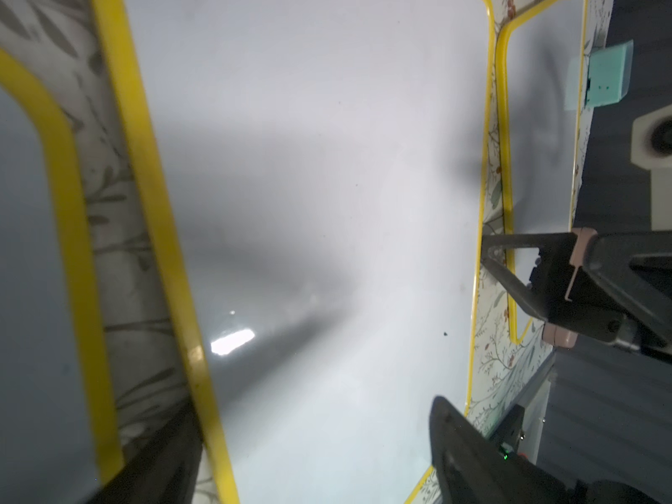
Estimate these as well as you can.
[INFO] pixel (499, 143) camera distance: 227 mm
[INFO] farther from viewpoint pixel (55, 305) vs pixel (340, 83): Pixel (340, 83)
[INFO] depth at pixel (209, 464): 99 mm
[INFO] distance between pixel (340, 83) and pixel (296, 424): 134 mm
